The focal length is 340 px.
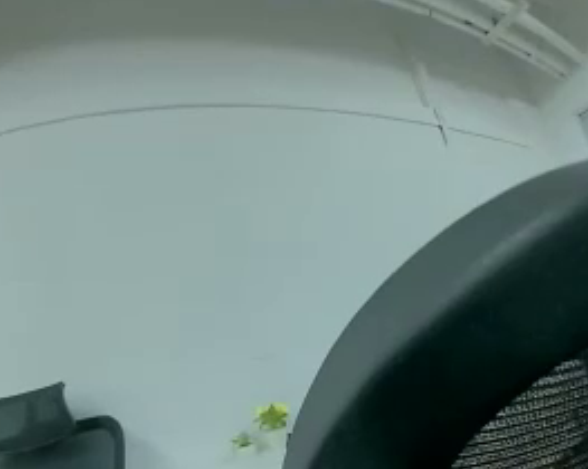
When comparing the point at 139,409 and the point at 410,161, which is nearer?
the point at 139,409

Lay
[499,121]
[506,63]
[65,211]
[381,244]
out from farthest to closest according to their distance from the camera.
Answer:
[506,63]
[499,121]
[381,244]
[65,211]

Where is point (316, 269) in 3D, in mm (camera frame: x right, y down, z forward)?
(98, 152, 1524)

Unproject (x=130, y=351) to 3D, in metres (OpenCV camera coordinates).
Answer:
(-0.623, 0.402, 1.187)

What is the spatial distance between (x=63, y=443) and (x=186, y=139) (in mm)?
1346

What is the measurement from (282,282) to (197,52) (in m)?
1.437

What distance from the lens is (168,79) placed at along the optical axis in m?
1.815

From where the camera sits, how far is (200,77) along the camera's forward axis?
6.147ft

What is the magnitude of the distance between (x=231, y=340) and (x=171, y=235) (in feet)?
1.642

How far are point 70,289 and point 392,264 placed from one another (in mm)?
1413

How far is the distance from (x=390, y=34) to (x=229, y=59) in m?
1.398

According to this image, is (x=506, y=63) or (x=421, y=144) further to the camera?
(x=506, y=63)

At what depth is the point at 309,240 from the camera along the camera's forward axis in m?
1.582

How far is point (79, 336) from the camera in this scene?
1168 mm

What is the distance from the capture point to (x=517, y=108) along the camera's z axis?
2.841m

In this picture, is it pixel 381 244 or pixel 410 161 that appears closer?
pixel 381 244

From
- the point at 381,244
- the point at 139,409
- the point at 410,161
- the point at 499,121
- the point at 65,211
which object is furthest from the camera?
the point at 499,121

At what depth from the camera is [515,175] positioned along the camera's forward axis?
2.342 metres

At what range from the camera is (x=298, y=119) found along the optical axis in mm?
1906

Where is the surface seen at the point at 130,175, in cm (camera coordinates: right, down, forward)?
(-70.5, -27.8, 150.7)

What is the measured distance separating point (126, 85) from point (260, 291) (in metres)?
1.273

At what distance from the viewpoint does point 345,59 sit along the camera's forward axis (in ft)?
7.510

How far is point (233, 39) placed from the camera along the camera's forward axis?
209.1cm
